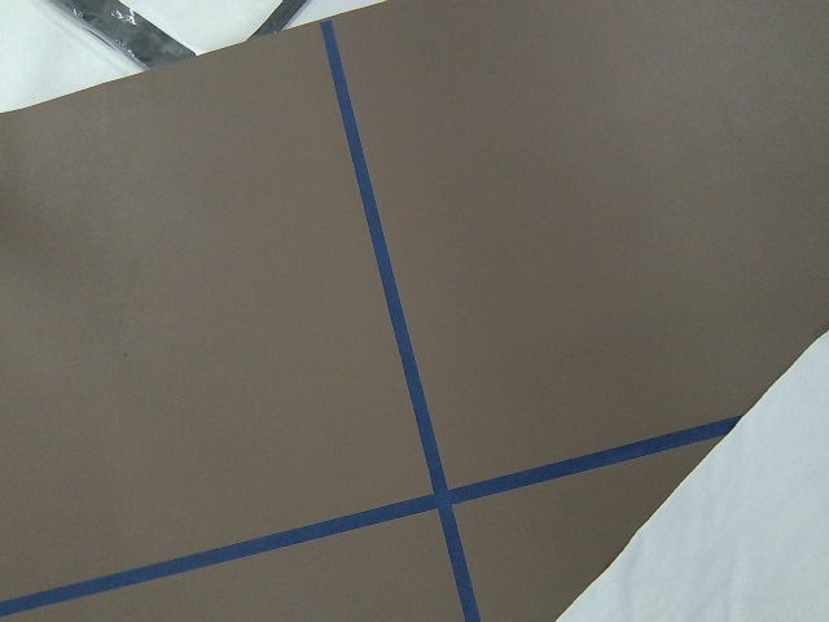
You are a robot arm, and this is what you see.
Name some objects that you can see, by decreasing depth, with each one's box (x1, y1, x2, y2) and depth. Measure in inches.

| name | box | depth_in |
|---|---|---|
| white paper sheet | [0, 0, 381, 113] | 25.4 |
| gray tape strip | [48, 0, 196, 69] | 25.4 |
| white paper sheet | [558, 333, 829, 622] | 15.4 |

